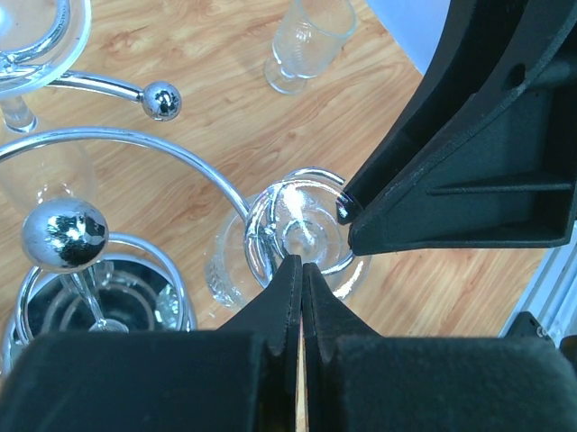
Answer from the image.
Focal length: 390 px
Q1. Which is further off, the spot at pixel (563, 80) or the spot at pixel (567, 348)?
a) the spot at pixel (563, 80) b) the spot at pixel (567, 348)
A1. b) the spot at pixel (567, 348)

Q2. Compare the depth of the spot at pixel (196, 229) and the spot at pixel (475, 223). Which is farther?
a) the spot at pixel (475, 223) b) the spot at pixel (196, 229)
A2. b) the spot at pixel (196, 229)

Q3. Work out how far the spot at pixel (17, 353) is from the camera's viewpoint.
a) 0.294 meters b) 0.179 meters
A3. a) 0.294 meters

Q4. I want to know how far the spot at pixel (334, 328) is from the camera.
a) 0.031 meters b) 0.050 meters c) 0.082 meters
A4. c) 0.082 meters

Q5. What's the as-the-crow-flies distance from the spot at pixel (17, 353) to the spot at pixel (196, 229)?
a) 0.104 meters b) 0.171 meters
A5. b) 0.171 meters

Q6. Measure the spot at pixel (334, 328) to the spot at pixel (563, 80), straight line.
a) 0.109 meters b) 0.066 meters
A6. a) 0.109 meters

